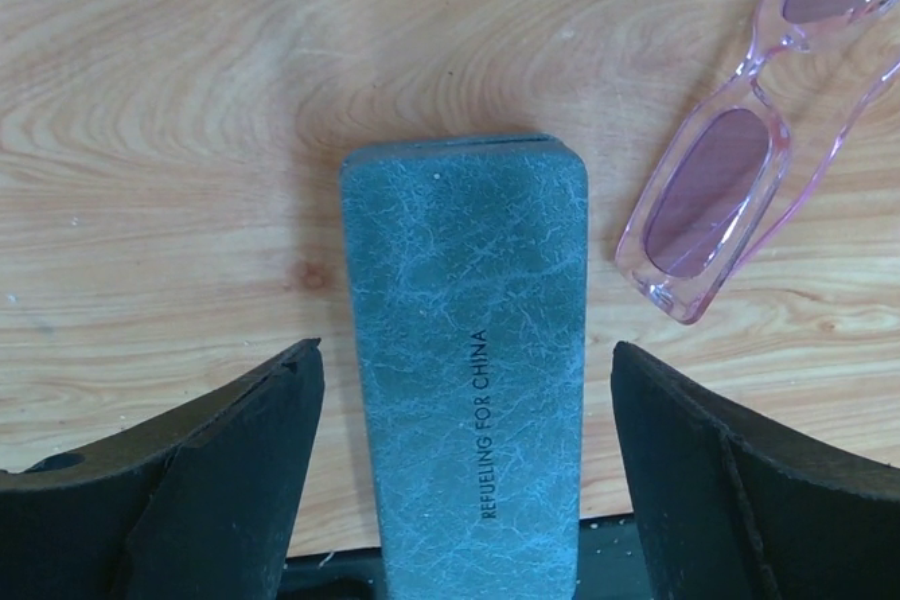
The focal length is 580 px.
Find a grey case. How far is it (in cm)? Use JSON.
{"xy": [468, 359], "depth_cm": 16.5}
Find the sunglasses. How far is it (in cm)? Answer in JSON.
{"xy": [715, 197], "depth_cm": 19.2}
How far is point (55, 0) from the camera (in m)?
0.157
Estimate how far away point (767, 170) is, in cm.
19.1
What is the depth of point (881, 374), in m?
0.223
